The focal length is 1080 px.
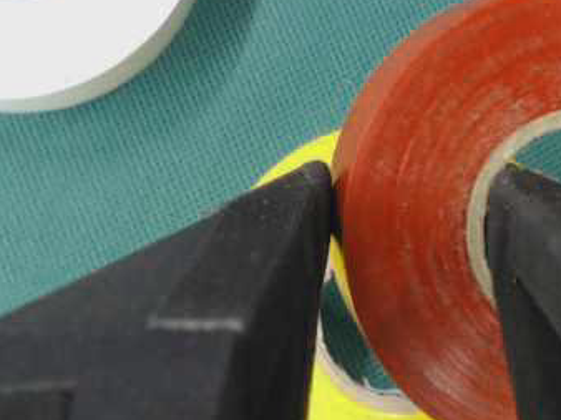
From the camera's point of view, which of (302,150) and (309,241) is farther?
(302,150)

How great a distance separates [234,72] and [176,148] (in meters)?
0.02

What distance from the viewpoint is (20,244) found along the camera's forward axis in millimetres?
223

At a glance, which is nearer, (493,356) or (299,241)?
(299,241)

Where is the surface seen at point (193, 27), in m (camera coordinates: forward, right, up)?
(0.227, -0.018, 0.038)

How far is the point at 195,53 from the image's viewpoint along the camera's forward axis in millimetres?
226

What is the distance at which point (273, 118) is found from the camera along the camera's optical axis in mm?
226

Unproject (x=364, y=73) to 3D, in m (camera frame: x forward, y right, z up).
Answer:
(0.228, 0.018, 0.029)

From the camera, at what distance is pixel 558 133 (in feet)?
0.74

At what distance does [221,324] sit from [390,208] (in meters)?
0.06

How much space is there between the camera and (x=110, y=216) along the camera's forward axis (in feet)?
0.73

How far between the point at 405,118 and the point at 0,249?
10.9 centimetres

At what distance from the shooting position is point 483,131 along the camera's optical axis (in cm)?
14.6

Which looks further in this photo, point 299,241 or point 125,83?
point 125,83

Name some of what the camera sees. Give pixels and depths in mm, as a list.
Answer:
- yellow roll (375, 419): 204 mm

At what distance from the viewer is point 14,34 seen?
20.5 cm

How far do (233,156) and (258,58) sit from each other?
0.02 m

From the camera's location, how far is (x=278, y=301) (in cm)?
11.2
